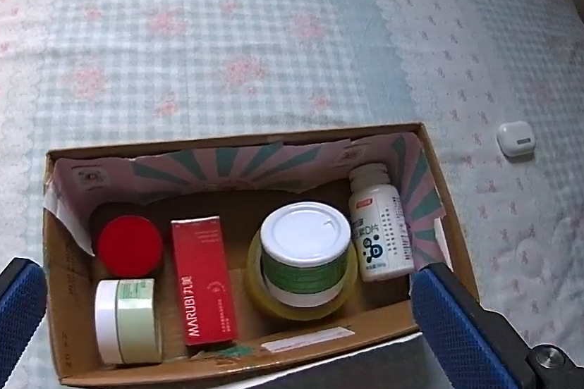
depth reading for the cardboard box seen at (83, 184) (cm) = 35.1
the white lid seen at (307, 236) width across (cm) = 6.8
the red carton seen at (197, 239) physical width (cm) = 4.1
